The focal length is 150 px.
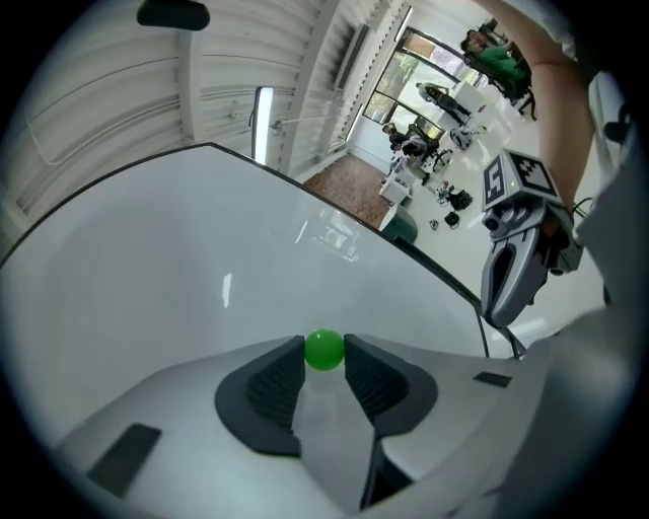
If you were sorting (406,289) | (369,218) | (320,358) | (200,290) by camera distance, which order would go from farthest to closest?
(369,218), (406,289), (200,290), (320,358)

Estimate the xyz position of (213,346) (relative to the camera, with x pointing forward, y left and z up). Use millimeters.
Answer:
(113, 105, -84)

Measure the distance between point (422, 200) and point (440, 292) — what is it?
4332mm

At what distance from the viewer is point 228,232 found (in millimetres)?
200

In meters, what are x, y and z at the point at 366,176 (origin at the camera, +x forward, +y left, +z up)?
(5.244, -1.522, 2.982)

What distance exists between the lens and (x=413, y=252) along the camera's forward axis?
1.178 feet

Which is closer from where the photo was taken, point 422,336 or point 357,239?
point 422,336

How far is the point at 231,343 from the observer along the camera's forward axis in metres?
0.122

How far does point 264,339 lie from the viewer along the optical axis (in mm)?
140

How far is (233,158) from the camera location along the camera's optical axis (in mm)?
352

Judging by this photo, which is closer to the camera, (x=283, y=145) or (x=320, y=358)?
(x=320, y=358)

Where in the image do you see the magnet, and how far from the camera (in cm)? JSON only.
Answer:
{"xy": [326, 349], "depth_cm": 10.0}

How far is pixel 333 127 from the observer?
12.326ft

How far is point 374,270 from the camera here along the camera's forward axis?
27.4 cm

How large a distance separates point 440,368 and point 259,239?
328 mm

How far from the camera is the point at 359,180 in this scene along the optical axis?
192.18 inches

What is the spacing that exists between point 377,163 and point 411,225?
4369mm

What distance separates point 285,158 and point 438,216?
11.366 ft
